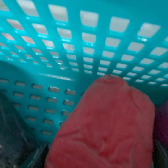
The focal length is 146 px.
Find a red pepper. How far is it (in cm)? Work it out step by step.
Position in the image: (103, 110)
Opposite edges: (58, 131), (152, 136)
Span in the image = sqrt((152 - 58)^2 + (136 - 131)^2) = 94 px
Physical span: about 5.5 cm
Distance = focal length * physical span / span in the image = 146 * 5.5 / 94 = 8.5 cm
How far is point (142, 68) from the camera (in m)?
0.091
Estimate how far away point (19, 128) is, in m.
0.105
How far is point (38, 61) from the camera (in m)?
0.111
